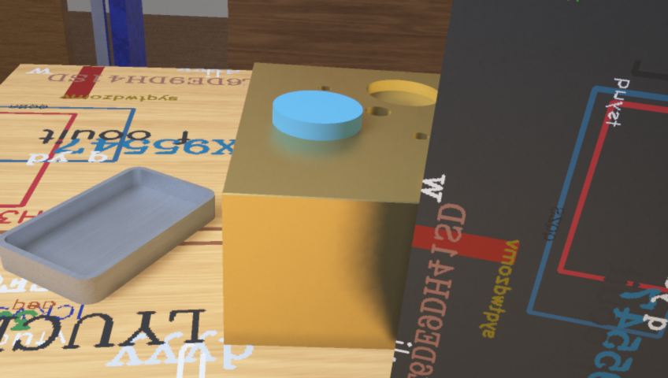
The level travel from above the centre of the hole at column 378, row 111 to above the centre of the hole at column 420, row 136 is 3.4 centimeters.
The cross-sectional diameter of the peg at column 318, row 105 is 4.2 centimeters.
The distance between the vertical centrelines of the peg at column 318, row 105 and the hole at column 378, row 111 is 3.7 centimeters.
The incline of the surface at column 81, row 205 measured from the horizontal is 90°.
